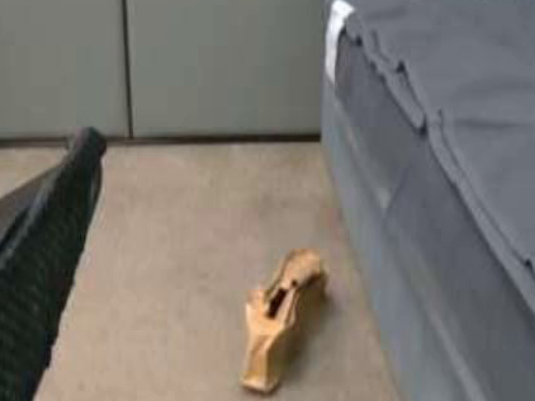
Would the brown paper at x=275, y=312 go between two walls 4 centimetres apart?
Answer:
no
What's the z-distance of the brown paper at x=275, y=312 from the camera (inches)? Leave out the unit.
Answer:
30.4
